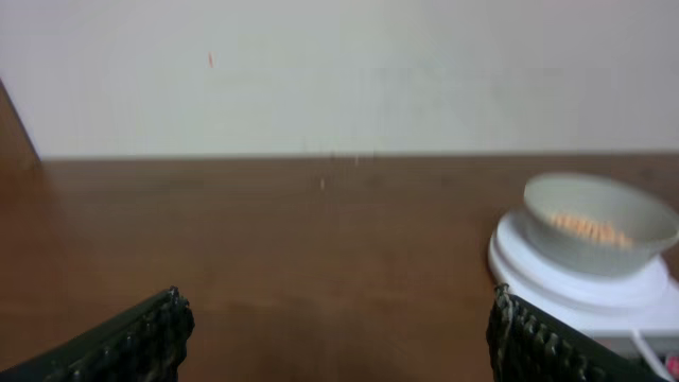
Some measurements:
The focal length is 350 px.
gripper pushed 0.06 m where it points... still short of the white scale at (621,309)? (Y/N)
Y

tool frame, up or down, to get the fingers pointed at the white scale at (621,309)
down

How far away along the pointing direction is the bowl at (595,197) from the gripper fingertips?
0.240 m

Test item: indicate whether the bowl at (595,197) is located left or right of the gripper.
right

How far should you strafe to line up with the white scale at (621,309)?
right: 0.228 m

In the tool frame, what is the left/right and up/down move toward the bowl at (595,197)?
right: 0.260 m, then down: 0.087 m

